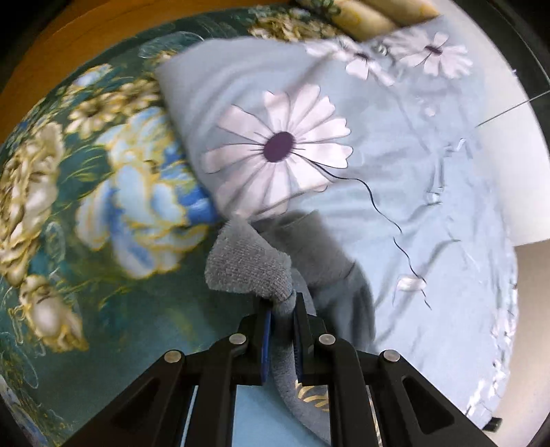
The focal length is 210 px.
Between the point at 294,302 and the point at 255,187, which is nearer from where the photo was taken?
the point at 294,302

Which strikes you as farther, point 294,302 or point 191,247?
point 191,247

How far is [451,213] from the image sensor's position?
1.073 ft

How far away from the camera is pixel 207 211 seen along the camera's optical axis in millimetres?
190

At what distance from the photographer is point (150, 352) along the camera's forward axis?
0.149 m

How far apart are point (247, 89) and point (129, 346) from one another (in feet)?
0.878

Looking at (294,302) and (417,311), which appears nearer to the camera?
(294,302)

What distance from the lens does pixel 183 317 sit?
0.168 metres

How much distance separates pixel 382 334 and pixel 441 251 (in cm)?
20.9

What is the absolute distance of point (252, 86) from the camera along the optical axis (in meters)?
0.163

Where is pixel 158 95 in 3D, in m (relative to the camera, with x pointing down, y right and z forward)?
(-0.182, -0.148, 0.185)

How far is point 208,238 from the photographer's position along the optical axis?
188mm

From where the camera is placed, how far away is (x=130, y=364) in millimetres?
138

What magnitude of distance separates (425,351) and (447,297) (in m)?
0.115

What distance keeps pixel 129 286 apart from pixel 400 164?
0.339 meters

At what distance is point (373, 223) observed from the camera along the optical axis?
0.204 meters

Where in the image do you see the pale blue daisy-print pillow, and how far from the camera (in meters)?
[282, 144], 0.166 meters

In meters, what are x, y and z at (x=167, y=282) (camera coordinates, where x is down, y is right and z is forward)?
(0.038, -0.099, 0.169)
